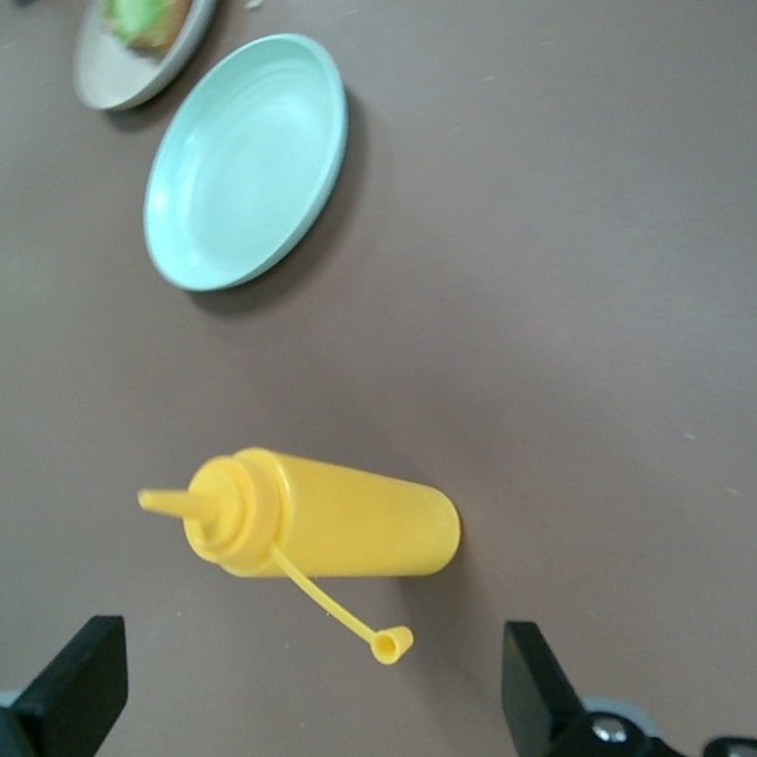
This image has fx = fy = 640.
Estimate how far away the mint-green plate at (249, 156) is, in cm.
45.6
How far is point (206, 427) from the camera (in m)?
0.465
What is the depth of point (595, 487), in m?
0.302
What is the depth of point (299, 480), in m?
0.237
